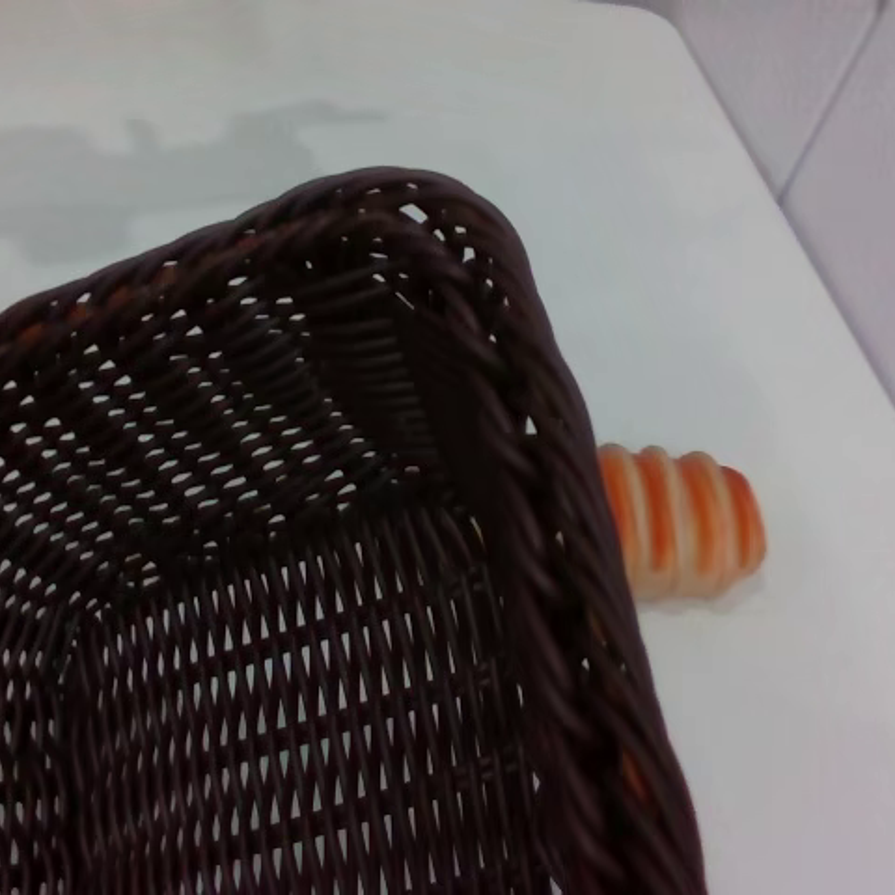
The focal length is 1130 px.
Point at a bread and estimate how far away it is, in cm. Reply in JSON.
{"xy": [679, 524], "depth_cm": 42.4}
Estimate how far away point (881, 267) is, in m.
0.568
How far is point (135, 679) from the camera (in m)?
0.366
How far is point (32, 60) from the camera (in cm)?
61.6
